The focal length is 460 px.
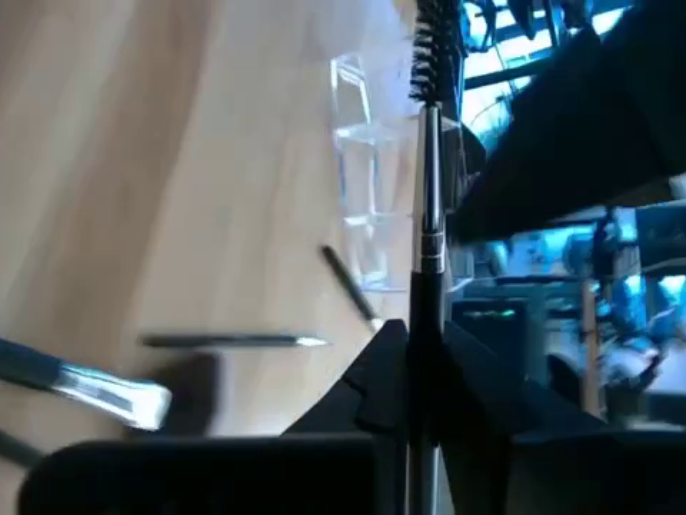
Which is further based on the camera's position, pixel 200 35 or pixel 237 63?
pixel 237 63

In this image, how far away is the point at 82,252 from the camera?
191mm

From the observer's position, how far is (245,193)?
27.1 centimetres

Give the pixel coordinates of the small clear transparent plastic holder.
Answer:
(363, 186)

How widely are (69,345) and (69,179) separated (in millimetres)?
64

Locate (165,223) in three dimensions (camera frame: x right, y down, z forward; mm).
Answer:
(-83, -16, 225)

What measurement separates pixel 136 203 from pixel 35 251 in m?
0.05

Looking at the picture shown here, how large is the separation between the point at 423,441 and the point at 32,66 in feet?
0.63

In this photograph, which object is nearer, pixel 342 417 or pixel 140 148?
pixel 342 417

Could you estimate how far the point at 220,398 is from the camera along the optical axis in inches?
9.67

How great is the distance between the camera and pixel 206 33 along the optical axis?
0.25 meters

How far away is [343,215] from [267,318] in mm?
114

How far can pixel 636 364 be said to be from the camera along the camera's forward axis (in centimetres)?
249.2

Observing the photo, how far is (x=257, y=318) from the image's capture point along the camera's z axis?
27.3cm

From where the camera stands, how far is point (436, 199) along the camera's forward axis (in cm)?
8.9

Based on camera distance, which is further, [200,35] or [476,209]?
[200,35]

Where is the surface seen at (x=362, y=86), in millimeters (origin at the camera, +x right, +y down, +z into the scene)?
(17, -147, 398)

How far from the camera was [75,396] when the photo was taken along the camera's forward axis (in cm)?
18.1
